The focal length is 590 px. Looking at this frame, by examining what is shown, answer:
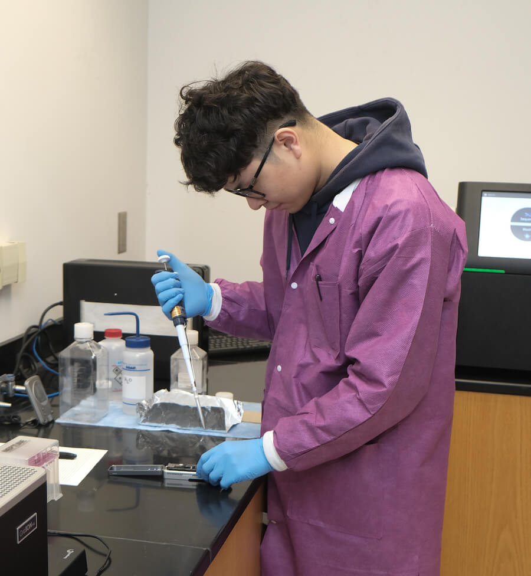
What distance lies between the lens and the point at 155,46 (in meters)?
2.25

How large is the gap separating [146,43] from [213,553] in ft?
6.43

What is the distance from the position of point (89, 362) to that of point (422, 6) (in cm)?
167

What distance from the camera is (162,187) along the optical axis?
233 centimetres

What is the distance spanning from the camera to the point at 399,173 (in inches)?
39.4

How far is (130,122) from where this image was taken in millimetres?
2150

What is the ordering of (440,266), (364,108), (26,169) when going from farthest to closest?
(26,169), (364,108), (440,266)

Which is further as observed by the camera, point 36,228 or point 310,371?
point 36,228

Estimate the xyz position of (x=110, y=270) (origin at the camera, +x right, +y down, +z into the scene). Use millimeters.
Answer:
(-398, -45, 1505)

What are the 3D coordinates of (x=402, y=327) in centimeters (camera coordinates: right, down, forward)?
(21, 6, 90)

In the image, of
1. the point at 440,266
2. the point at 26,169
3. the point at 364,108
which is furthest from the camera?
the point at 26,169

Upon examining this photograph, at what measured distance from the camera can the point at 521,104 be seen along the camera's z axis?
6.74ft

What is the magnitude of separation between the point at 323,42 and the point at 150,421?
1.55 m

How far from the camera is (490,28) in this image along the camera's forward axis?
80.0 inches

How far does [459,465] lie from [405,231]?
0.93 metres

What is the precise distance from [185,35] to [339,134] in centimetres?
129

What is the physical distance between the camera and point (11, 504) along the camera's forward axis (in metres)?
0.57

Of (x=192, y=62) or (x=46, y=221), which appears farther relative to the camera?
(x=192, y=62)

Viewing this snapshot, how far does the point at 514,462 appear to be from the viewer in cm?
155

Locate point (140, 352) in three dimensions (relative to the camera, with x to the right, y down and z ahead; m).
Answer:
(-0.28, 0.15, 1.32)

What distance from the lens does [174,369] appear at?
1447mm

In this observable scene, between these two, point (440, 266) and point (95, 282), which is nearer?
point (440, 266)

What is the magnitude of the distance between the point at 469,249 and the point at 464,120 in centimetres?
79
